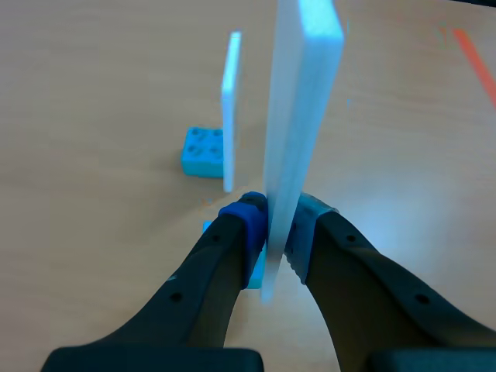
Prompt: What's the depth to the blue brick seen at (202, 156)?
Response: roughly 21.1 centimetres

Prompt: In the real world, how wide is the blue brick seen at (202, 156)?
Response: roughly 2.8 centimetres

